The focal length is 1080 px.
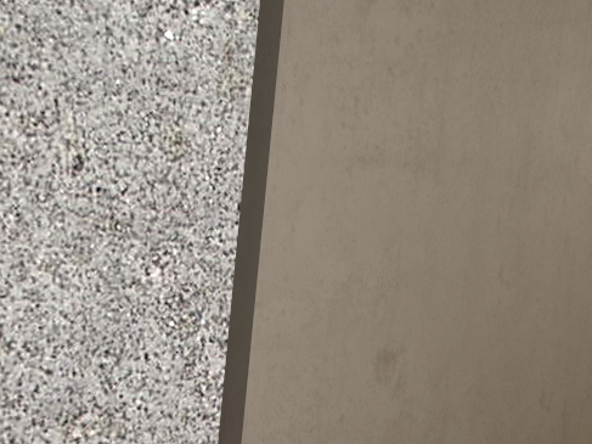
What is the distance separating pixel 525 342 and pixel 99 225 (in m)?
4.53

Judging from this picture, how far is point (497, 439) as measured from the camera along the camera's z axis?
4803mm

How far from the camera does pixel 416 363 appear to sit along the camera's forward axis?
455 centimetres

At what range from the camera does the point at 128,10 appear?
480mm

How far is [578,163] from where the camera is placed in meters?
4.91

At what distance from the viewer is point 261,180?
417cm

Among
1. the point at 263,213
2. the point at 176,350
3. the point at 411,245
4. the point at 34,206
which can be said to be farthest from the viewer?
the point at 411,245

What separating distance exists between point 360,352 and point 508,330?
785 mm

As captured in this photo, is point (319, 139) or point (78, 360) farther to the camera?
point (319, 139)

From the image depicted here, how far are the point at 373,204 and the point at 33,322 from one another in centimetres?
394

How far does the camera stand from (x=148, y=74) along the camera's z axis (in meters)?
0.49

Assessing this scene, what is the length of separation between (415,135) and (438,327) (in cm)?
83

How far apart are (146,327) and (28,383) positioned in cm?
6

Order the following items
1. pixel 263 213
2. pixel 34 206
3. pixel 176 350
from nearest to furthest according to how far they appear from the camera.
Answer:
1. pixel 34 206
2. pixel 176 350
3. pixel 263 213

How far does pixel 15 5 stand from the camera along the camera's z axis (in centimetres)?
46

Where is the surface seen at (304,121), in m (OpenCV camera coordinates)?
(0.03, -0.39, 4.20)

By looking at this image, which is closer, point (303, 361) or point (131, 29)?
point (131, 29)

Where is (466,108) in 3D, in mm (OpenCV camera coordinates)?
(724, -480, 4574)

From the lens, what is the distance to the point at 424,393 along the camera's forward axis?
459 cm

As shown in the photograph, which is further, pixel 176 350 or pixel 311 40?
pixel 311 40

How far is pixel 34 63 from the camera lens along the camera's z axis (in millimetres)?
462

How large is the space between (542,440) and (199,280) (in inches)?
185

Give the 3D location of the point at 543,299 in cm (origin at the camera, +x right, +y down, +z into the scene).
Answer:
(113, 35, 487)
